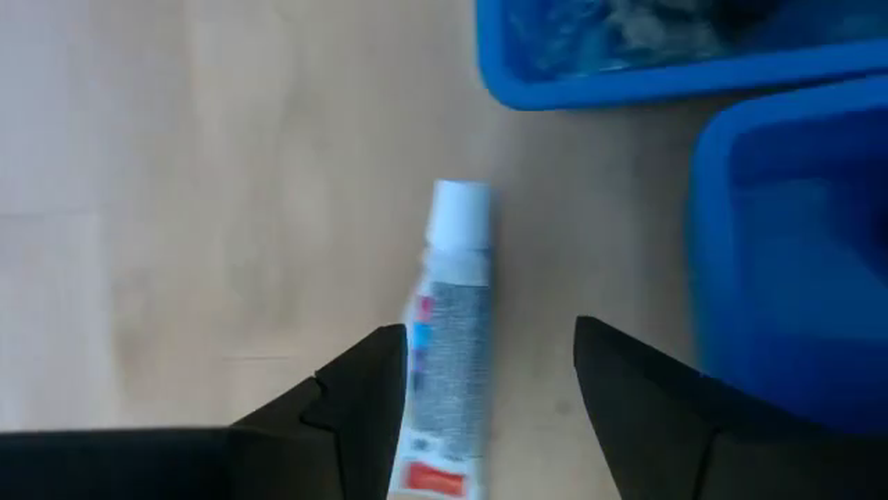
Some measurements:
Prompt: Report the horizontal and vertical correction that brings the gripper in line with the white tube at [447, 334].
Response: left: 0.010 m and down: 0.012 m

Prompt: How far forward until the jaws are level with the white tube at [447, 334]?
Response: 0.020 m

